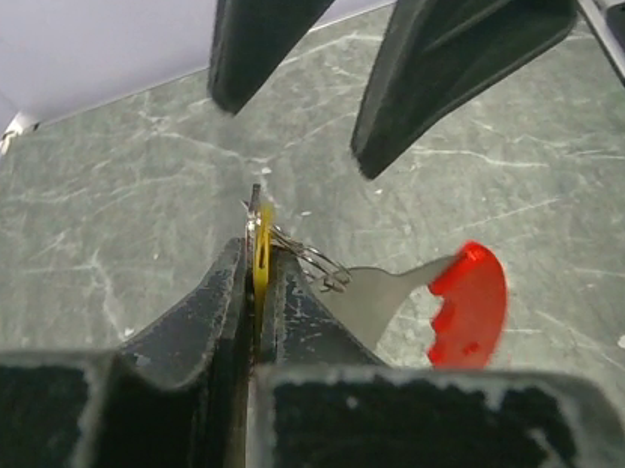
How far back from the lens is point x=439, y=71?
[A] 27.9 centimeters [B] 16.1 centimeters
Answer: B
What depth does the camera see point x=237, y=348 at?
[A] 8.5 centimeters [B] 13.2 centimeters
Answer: A
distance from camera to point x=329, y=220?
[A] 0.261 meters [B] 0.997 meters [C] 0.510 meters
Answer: C
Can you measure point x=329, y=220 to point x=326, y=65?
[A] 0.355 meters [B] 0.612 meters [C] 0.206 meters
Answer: C
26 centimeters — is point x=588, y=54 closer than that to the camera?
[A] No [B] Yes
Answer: A
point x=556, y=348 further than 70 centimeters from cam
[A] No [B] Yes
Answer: A
